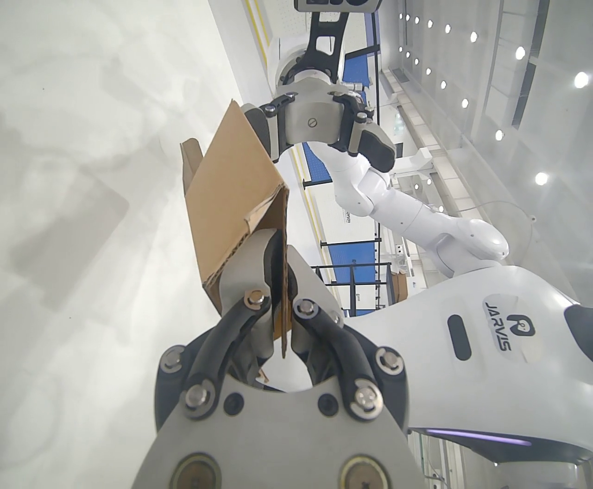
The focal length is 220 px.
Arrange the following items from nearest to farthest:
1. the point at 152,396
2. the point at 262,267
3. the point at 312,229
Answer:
the point at 262,267 < the point at 152,396 < the point at 312,229

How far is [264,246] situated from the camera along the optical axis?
0.363ft

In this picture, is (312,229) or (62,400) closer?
(62,400)

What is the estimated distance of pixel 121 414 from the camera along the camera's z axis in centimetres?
22.9

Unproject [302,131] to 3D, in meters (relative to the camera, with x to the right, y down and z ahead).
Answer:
(0.019, -0.112, 0.210)

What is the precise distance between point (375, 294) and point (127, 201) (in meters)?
4.043

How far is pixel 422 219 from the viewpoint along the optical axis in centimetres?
50.7

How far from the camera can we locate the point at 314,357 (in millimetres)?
83

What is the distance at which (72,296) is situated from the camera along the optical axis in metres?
0.197

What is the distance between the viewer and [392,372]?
0.067 m

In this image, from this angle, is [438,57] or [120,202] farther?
[438,57]

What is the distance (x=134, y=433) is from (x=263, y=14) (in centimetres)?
311.7

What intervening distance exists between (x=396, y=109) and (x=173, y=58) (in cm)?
719.9

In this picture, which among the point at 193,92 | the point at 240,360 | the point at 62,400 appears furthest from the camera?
the point at 193,92

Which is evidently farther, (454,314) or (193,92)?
(193,92)

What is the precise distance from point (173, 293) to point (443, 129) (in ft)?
22.379

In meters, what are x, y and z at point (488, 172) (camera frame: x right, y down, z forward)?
(4.027, -1.489, 4.098)

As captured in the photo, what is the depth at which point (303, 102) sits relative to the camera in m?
0.193

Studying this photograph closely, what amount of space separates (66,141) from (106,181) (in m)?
0.049

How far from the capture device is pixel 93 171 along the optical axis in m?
0.222

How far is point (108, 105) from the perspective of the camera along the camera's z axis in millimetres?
235

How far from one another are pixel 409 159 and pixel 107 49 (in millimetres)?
6595

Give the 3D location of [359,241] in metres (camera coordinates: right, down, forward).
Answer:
(1.311, -0.115, 3.817)
